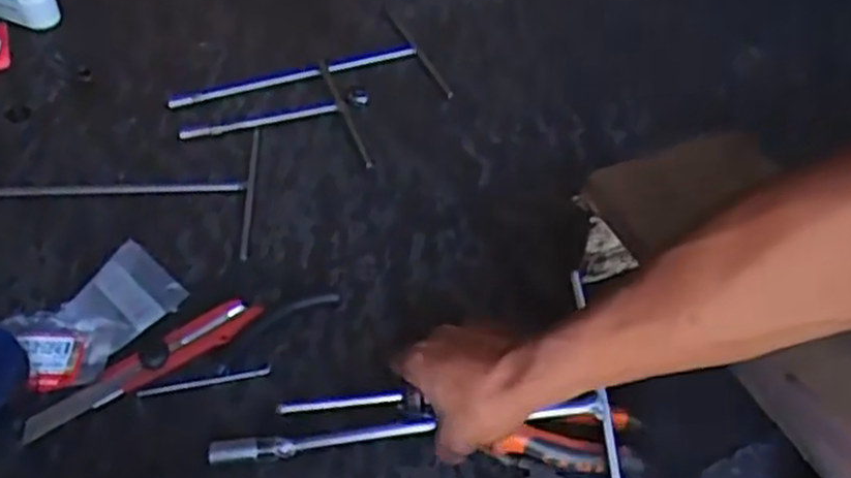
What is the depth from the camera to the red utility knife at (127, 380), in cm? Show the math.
Edges: (21, 437), (261, 306)
Actual span across the view ≈ 21.5 cm
Apparent span = sqrt((261 - 21)^2 + (437 - 306)^2) = 273 px
Focal length ≈ 820 px
Depth = focal length * actual span / apparent span = 820 * 21.5 / 273 = 64.6 cm
